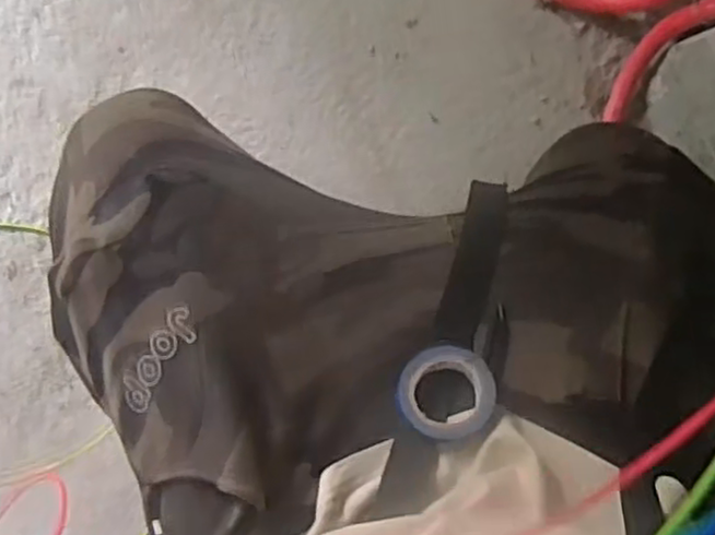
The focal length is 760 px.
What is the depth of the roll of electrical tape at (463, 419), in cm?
53.1
